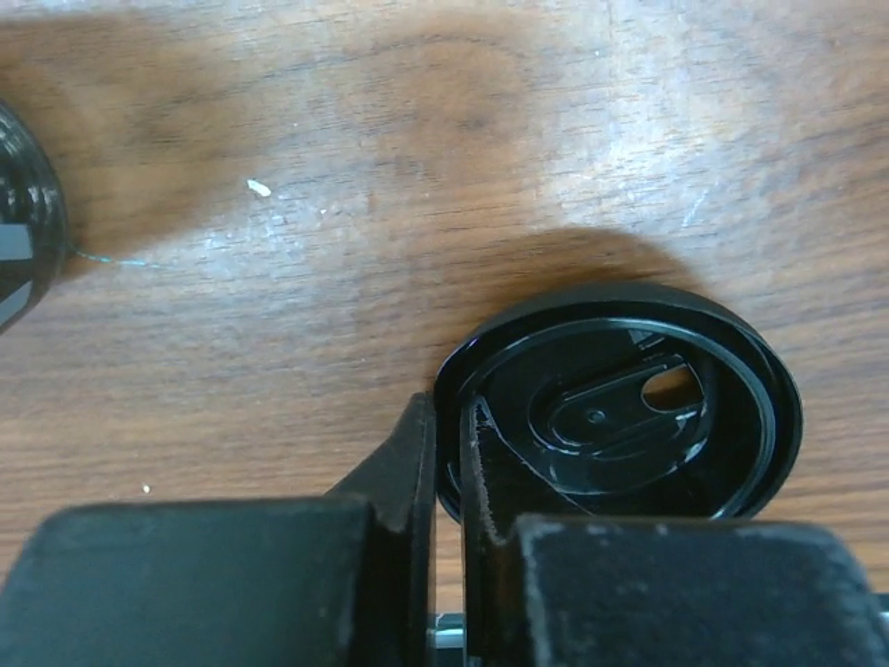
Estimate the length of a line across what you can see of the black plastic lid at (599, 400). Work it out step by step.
Real size: about 8.8 cm
Edges: (435, 400), (799, 400)
Size in the image = 799 - 435 = 364 px
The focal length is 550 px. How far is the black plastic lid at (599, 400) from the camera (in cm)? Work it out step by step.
Depth = focal length * real size / size in the image = 550 * 8.8 / 364 = 13.3 cm
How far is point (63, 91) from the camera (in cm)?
11.9
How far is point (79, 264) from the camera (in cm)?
13.9
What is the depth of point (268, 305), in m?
0.143
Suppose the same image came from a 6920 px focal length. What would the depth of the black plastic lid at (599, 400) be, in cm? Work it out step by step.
Depth = focal length * real size / size in the image = 6920 * 8.8 / 364 = 167.3 cm
